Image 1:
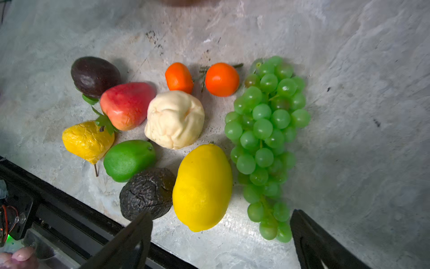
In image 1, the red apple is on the left.
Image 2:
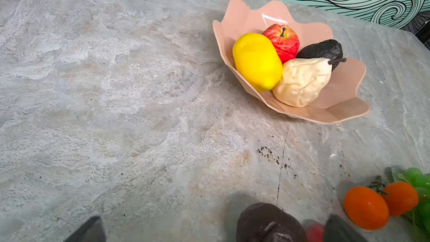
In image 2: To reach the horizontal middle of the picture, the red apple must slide left.
